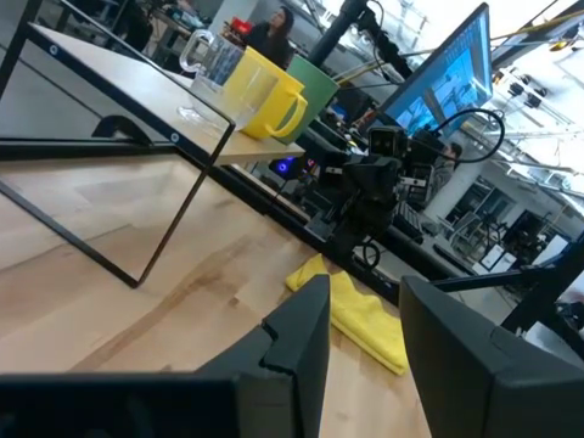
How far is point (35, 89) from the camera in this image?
2654mm

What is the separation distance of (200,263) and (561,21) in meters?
3.327

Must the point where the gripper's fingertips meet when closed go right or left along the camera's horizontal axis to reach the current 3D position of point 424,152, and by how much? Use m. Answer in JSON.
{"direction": "right", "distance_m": 0.183}

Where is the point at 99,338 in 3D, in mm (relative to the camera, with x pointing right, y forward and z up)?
(-145, 312, -91)

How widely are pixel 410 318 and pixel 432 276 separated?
51.71 inches

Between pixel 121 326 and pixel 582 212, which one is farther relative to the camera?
pixel 582 212

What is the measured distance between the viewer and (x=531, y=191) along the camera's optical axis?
170.38 inches

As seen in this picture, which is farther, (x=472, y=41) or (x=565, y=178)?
(x=565, y=178)

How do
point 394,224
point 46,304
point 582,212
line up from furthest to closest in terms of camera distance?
1. point 582,212
2. point 394,224
3. point 46,304

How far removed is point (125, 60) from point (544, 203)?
493.8 centimetres

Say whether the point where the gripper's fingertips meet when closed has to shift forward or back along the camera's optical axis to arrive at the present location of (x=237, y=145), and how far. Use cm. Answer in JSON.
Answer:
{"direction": "forward", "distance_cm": 33.5}

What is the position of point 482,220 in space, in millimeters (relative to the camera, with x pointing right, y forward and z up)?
(2183, 4318, -20)

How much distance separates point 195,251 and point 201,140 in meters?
0.217

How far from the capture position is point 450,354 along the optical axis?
69 millimetres

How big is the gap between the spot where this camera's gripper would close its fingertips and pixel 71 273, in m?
0.326

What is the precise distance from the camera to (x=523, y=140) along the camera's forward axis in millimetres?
4512

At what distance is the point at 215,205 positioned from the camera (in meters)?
0.741

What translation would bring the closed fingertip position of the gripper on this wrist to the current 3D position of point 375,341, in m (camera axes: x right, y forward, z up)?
(0.102, 0.462, -0.160)

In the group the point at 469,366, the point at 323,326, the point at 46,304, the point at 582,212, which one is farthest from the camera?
the point at 582,212

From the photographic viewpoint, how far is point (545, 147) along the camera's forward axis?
14.458ft

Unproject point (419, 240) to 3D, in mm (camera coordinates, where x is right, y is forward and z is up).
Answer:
(459, 1384, -77)

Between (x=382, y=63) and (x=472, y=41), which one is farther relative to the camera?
(x=382, y=63)

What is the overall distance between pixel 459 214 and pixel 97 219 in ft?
14.900

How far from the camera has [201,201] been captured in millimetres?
712

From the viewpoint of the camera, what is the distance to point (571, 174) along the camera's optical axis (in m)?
4.259

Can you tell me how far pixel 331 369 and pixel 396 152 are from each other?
334 mm

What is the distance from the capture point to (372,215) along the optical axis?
75.3cm
